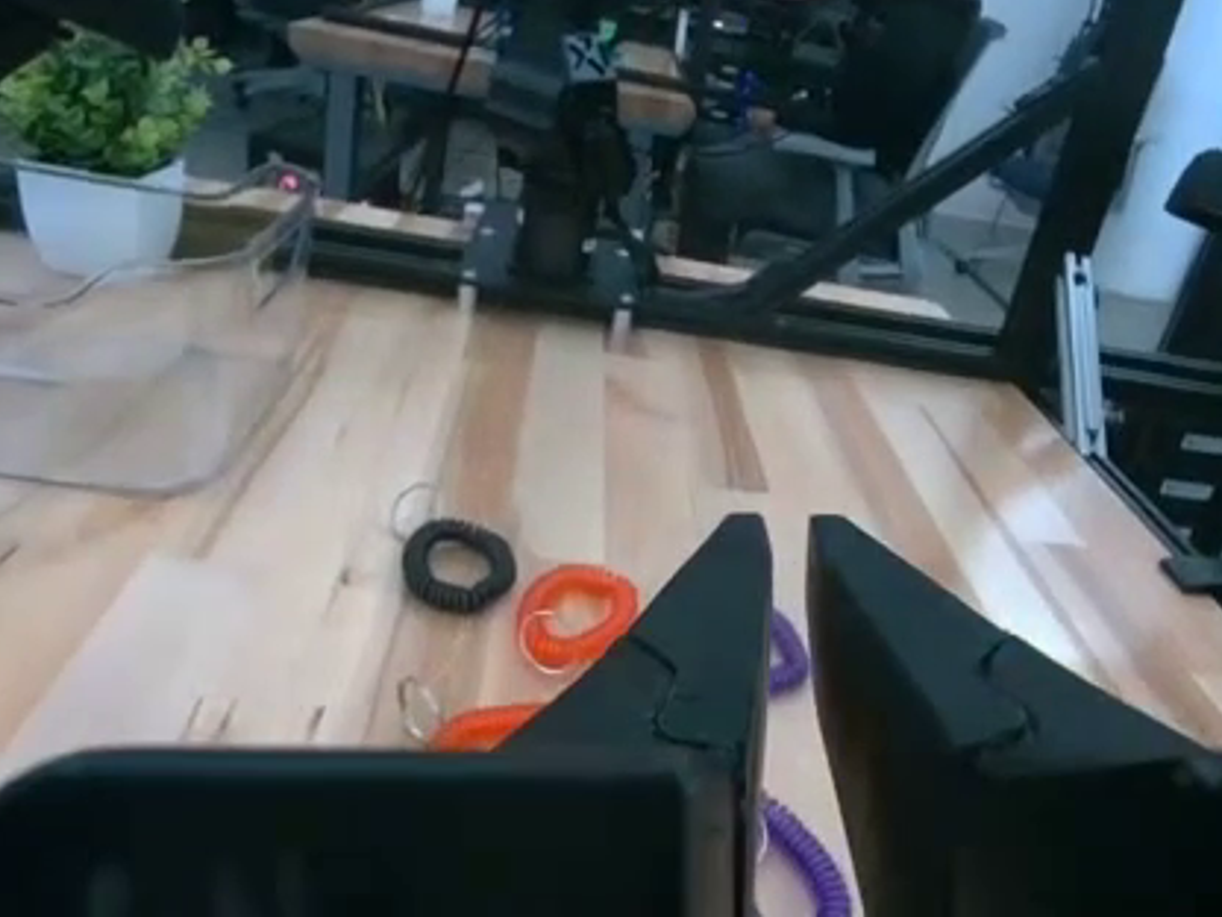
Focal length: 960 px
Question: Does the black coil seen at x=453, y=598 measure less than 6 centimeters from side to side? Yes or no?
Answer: Yes

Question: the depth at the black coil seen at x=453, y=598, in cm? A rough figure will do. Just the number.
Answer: 36

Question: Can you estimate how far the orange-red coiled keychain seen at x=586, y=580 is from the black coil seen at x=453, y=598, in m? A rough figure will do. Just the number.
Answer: 0.05

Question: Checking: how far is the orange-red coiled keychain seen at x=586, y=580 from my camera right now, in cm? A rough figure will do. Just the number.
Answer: 39

